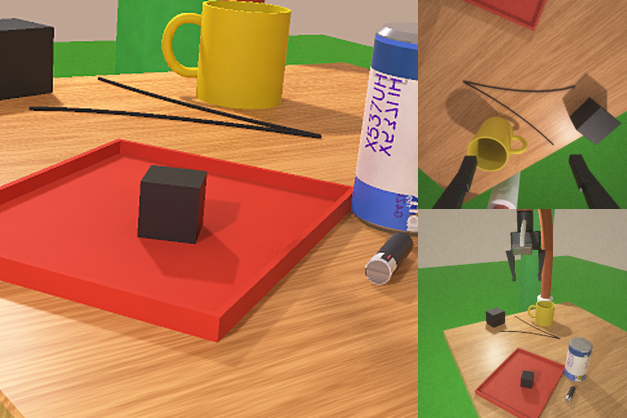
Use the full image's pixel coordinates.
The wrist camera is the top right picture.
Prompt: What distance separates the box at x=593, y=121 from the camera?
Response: 30.0 cm

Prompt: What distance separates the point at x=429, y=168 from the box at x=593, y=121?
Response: 46.7 cm

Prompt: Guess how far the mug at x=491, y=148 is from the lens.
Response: 39.0 cm

